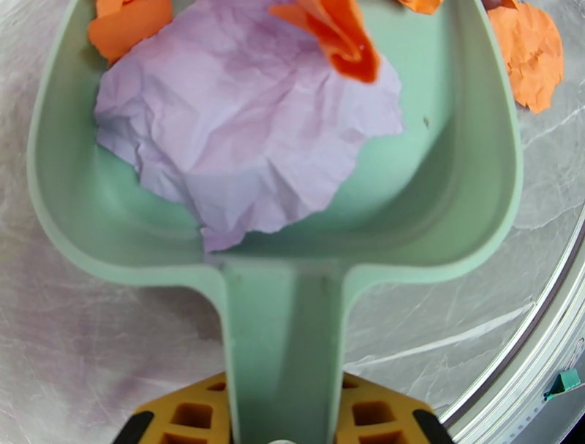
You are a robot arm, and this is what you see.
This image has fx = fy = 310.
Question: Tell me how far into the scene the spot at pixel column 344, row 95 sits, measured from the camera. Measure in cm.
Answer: around 7.8 centimetres

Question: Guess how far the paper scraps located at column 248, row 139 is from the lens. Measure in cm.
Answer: around 7.5 centimetres

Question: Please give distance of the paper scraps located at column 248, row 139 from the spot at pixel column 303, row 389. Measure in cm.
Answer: around 6.1 centimetres

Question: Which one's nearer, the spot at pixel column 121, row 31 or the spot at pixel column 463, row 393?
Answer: the spot at pixel column 121, row 31

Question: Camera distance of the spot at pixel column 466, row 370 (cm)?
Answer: around 12.8 centimetres

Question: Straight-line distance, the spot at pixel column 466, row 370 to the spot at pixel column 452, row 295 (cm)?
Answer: around 5.6 centimetres

